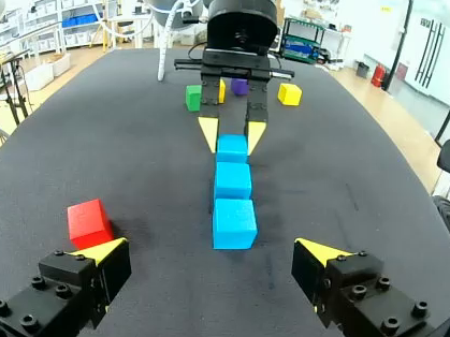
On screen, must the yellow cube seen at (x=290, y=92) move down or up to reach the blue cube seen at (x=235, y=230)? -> down
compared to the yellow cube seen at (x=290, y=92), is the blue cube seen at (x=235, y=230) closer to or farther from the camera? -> closer
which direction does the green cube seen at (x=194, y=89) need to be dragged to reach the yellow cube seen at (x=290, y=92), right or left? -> right
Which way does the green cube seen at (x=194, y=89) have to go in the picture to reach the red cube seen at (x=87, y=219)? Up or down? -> down
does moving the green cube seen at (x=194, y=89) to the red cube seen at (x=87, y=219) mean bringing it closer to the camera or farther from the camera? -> closer
